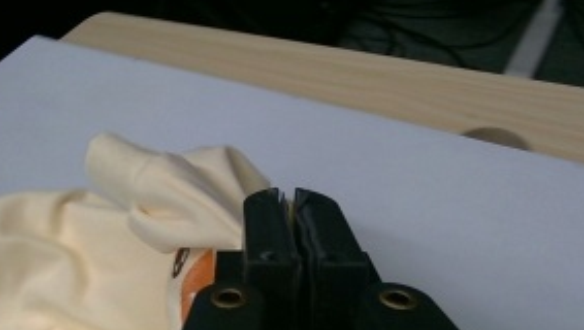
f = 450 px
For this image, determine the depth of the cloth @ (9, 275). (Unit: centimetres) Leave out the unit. 23
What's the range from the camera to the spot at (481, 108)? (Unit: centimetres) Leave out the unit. 36
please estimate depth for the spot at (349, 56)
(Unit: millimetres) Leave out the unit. 438
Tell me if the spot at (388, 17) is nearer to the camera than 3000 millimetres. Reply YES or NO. YES
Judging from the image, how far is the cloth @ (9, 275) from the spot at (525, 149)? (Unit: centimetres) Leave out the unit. 34
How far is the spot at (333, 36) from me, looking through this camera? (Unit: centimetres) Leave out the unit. 163
